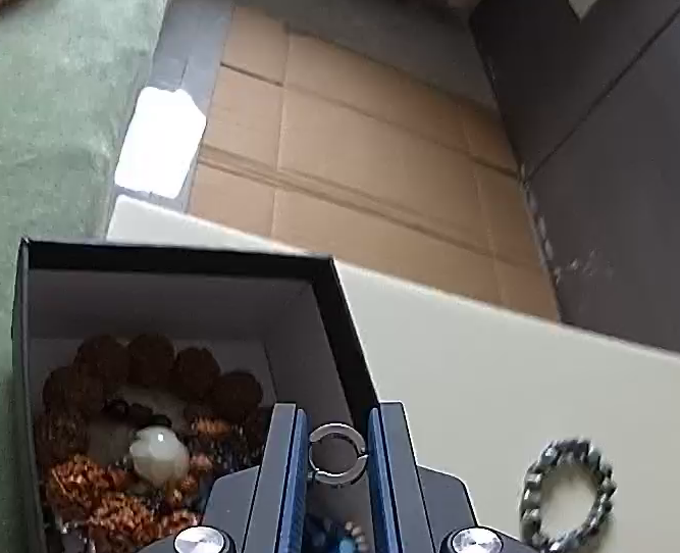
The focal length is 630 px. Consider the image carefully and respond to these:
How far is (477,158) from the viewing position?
4.178ft

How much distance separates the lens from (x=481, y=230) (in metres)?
1.133

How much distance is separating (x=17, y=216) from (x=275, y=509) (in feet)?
0.622

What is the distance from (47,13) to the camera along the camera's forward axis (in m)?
0.304

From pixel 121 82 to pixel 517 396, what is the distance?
0.865 feet

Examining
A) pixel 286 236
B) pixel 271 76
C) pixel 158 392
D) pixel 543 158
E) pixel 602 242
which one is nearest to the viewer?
pixel 158 392

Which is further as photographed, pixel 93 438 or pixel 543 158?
pixel 543 158

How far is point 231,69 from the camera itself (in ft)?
3.541

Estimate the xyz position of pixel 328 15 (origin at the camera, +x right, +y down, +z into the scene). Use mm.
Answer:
(-25, -597, 1356)

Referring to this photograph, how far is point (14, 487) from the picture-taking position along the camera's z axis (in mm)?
173

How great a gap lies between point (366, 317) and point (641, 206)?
0.849 meters

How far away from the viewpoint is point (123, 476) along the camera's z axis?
16.4 cm

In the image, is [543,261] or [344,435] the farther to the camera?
[543,261]

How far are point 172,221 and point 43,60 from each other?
0.119 m

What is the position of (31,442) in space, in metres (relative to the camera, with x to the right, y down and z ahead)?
(-0.074, 0.040, 0.135)

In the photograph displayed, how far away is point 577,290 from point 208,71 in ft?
2.494

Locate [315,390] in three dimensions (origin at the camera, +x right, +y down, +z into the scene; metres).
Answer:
(-0.008, 0.039, 0.211)

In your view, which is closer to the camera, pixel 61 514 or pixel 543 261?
pixel 61 514

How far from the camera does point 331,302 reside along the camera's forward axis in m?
0.205

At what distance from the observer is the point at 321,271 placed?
0.210 metres

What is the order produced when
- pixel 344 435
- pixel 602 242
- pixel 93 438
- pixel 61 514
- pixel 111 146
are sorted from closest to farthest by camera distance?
pixel 344 435, pixel 61 514, pixel 93 438, pixel 111 146, pixel 602 242

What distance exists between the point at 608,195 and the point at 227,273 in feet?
3.280

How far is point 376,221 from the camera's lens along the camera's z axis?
3.334ft
